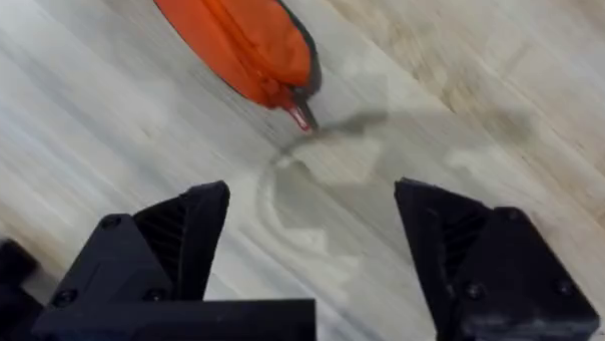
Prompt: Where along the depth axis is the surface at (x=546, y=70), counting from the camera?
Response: 32.3 cm

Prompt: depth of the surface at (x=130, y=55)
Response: 36.7 cm

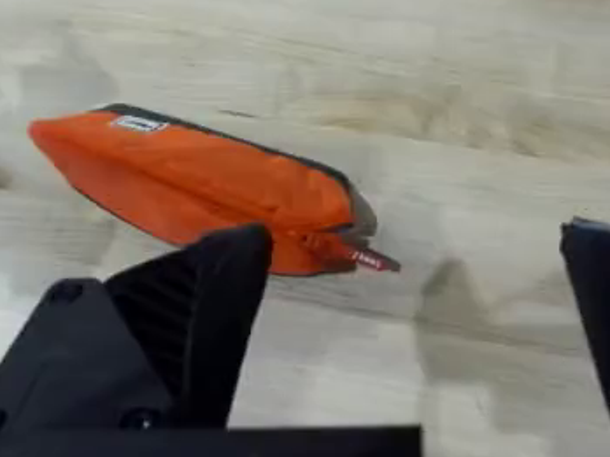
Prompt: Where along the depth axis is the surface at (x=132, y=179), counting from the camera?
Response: 44.9 cm

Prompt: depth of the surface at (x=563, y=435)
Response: 41.8 cm

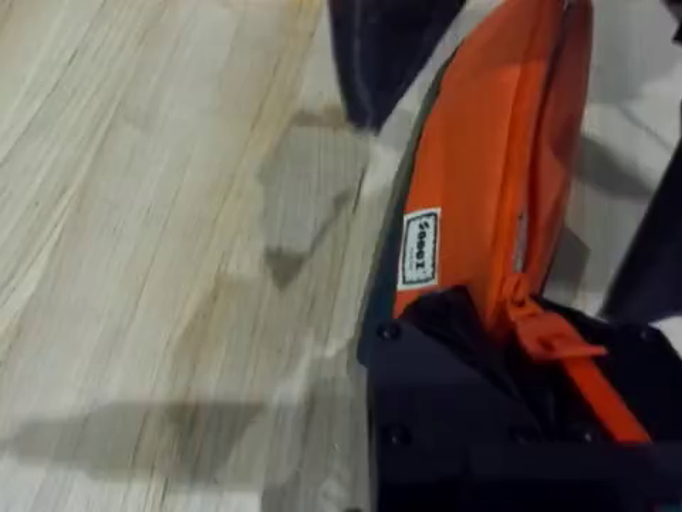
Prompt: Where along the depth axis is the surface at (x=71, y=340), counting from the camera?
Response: 23.6 cm

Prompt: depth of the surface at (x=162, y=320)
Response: 24.5 cm

